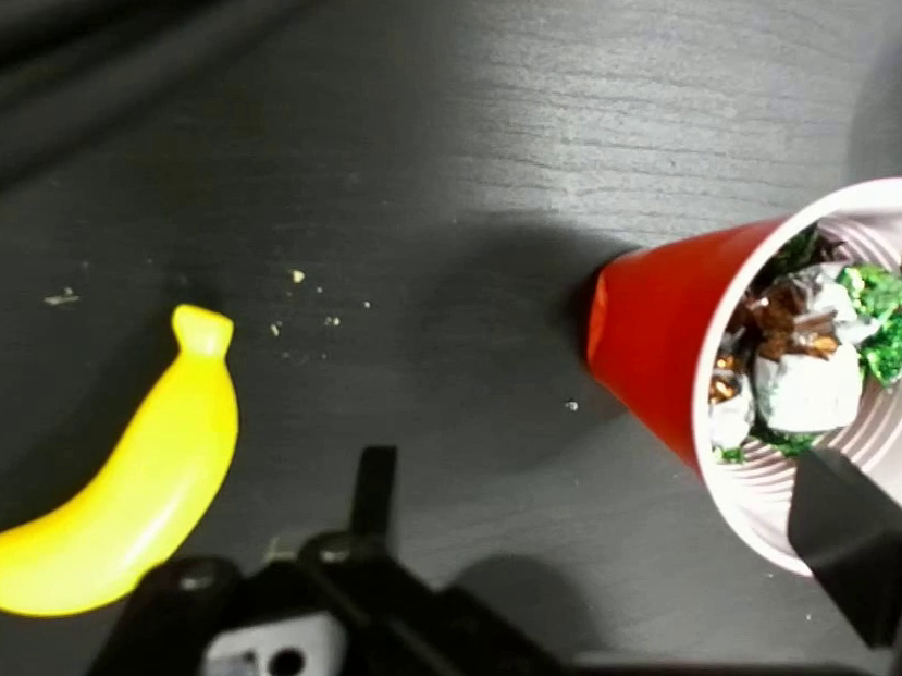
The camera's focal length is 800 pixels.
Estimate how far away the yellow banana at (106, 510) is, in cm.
21.3
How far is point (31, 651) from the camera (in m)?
0.236
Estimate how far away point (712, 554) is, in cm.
27.4
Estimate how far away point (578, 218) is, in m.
0.241
